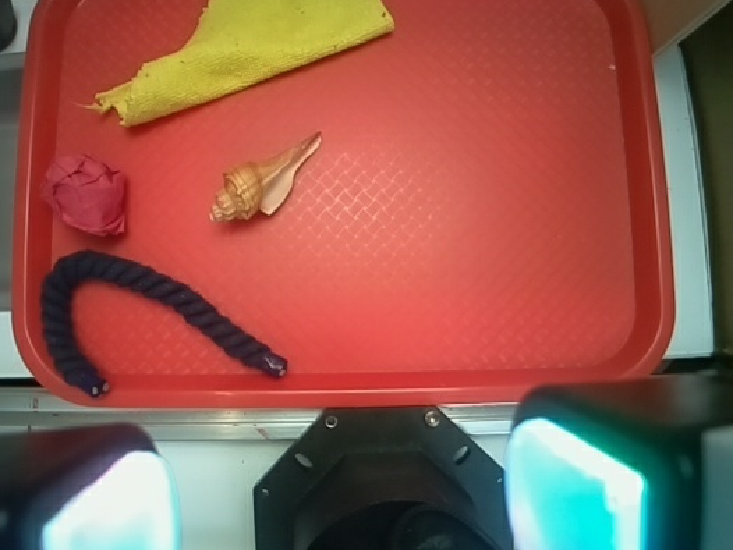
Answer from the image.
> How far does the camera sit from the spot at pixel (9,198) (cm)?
~29.0 cm
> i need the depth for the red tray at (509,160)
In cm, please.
~30.9 cm
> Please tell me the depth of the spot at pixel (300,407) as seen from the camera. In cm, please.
~28.0 cm
